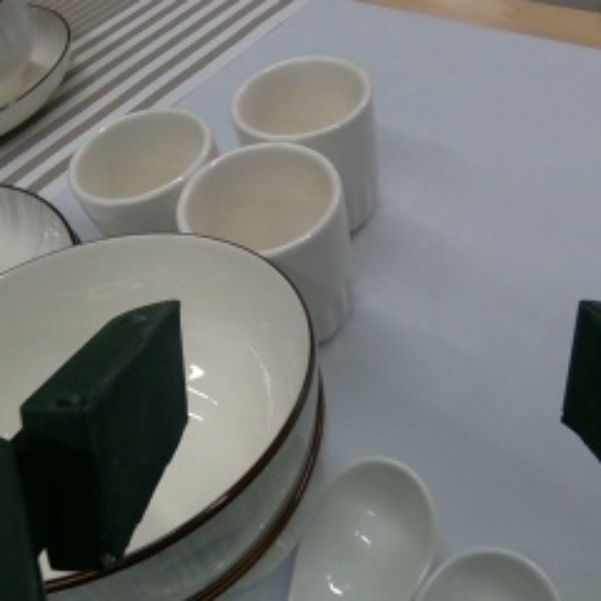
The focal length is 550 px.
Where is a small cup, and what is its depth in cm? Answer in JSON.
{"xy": [261, 204], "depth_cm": 24.1}
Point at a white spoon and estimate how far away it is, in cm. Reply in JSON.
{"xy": [482, 574], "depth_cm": 16.5}
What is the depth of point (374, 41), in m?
0.390
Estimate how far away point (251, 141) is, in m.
0.233
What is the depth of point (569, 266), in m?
0.251
